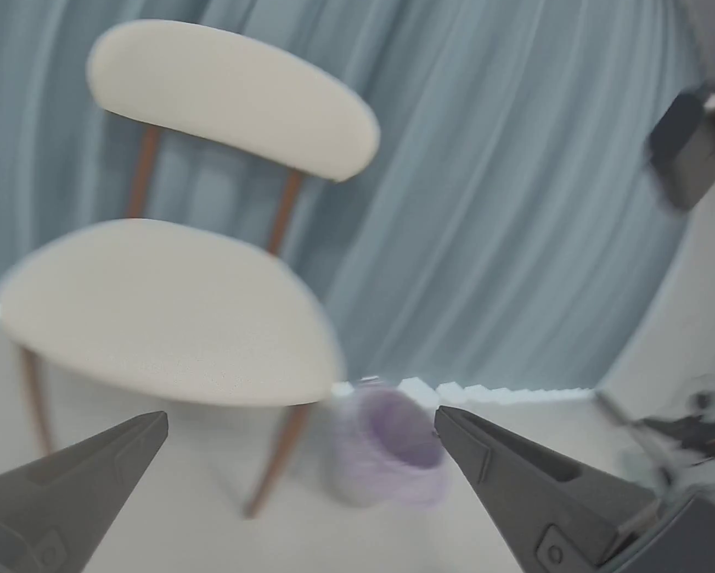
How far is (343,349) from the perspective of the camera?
857 mm

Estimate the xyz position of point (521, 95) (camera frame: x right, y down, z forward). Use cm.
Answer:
(47.0, -50.1, 64.5)

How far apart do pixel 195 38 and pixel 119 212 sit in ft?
1.16

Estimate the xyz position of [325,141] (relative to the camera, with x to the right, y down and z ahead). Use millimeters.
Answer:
(-47, -241, 438)

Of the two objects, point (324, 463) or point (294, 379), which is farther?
point (324, 463)

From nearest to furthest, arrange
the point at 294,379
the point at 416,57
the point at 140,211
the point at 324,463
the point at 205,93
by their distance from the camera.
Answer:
1. the point at 294,379
2. the point at 205,93
3. the point at 140,211
4. the point at 416,57
5. the point at 324,463

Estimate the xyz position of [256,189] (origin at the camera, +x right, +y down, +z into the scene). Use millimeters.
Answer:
(-215, -214, 571)

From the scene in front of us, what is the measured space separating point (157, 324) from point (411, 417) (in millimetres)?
601

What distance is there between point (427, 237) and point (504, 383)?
1.00 metres

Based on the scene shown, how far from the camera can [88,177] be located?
0.35m

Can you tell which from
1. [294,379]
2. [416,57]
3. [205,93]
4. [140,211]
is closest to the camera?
[294,379]

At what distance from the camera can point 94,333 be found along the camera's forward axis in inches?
6.89

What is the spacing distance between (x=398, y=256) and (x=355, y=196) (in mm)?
201

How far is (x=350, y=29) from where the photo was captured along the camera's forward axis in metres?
0.43

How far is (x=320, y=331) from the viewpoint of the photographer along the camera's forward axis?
0.37 meters

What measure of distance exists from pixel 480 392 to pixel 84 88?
5.615 ft

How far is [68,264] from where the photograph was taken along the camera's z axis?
0.21 metres

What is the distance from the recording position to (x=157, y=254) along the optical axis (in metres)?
0.33

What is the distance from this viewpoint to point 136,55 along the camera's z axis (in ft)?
0.80

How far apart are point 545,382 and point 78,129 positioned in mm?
2163

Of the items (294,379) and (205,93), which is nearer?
(294,379)

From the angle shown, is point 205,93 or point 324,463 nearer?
point 205,93

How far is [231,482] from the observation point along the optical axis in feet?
1.66
